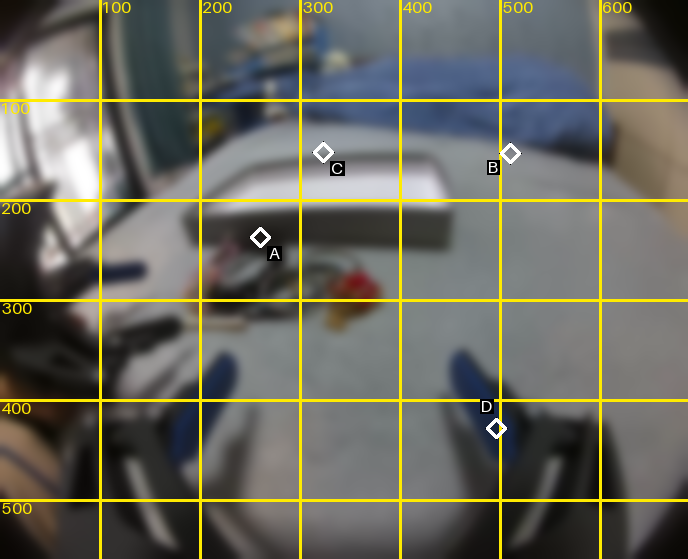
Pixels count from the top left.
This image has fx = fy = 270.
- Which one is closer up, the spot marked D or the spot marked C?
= spot marked D
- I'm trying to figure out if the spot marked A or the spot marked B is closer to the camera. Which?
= spot marked A
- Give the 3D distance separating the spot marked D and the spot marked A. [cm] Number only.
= 25.1
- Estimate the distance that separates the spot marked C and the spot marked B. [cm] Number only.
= 46.3
